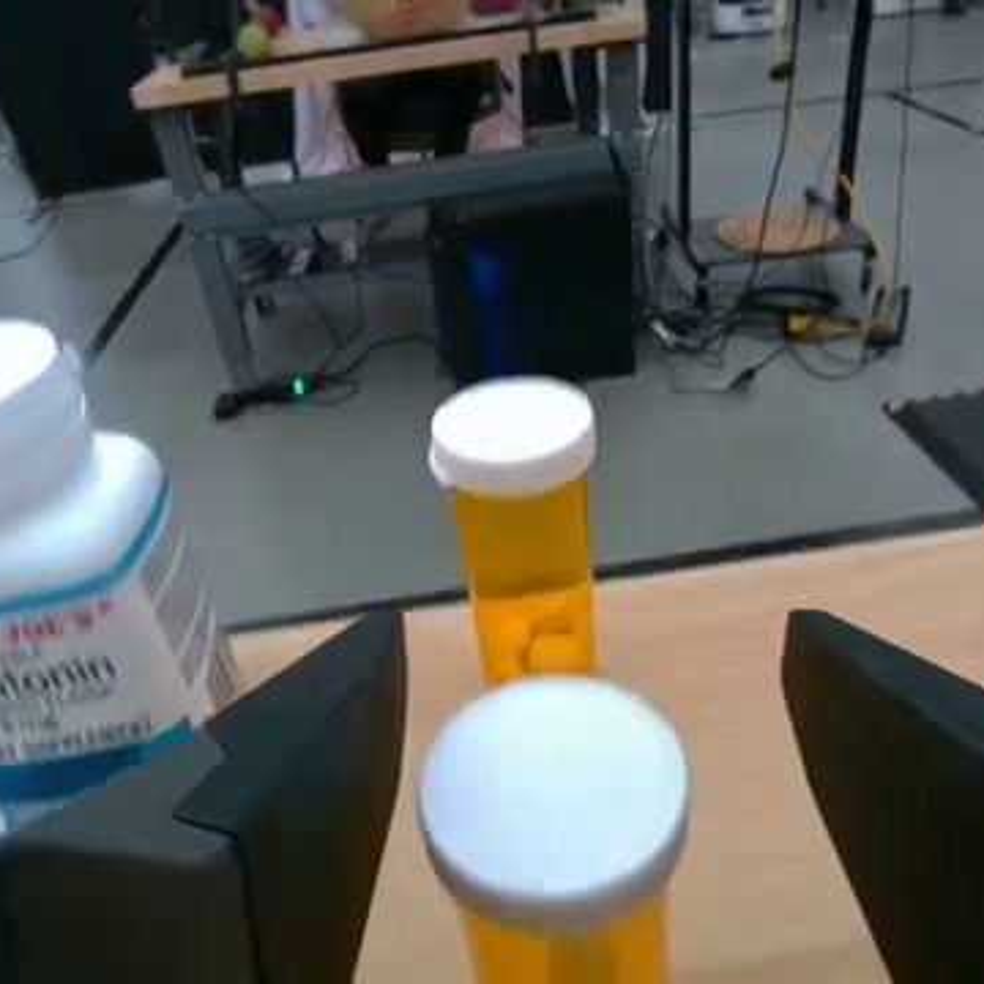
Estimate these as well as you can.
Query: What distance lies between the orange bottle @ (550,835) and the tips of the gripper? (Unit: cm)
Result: Approximately 3.3 cm.
